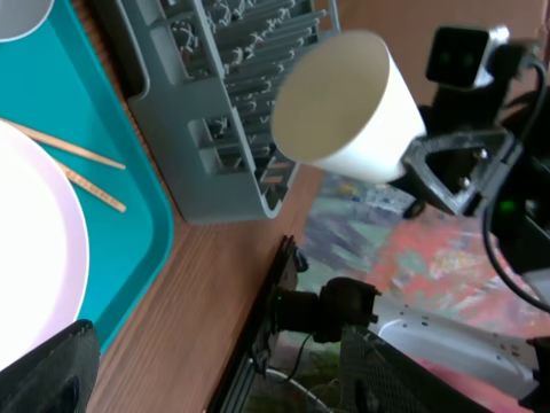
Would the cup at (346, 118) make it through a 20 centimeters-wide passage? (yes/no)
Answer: yes
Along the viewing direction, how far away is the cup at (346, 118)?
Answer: 20.4 centimeters
